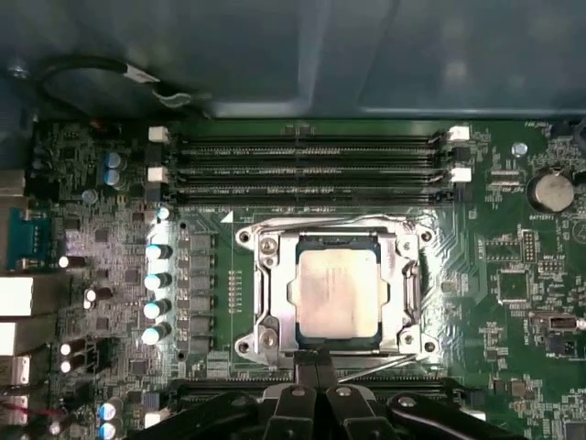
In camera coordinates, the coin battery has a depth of 185 millimetres.
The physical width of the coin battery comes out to 22 millimetres.
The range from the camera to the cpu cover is 180 millimetres.
